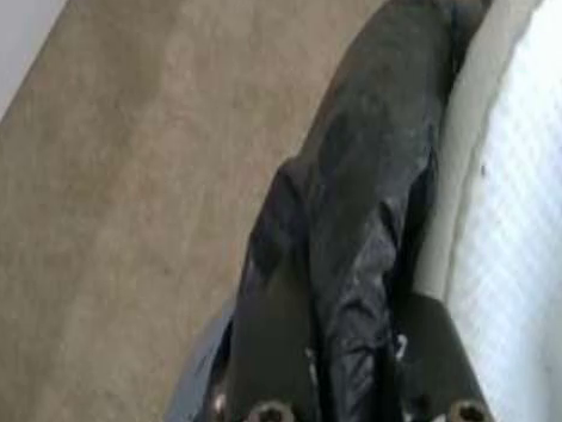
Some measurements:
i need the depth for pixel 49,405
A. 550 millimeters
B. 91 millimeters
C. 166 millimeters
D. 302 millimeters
A. 550 millimeters
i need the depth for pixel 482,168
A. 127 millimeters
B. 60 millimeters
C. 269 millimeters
A. 127 millimeters
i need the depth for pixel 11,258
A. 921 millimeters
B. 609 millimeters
B. 609 millimeters
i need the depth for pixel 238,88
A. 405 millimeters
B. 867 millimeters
B. 867 millimeters
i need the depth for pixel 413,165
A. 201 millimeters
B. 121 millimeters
B. 121 millimeters
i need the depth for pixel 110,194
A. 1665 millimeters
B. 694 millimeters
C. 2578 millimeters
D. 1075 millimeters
B. 694 millimeters
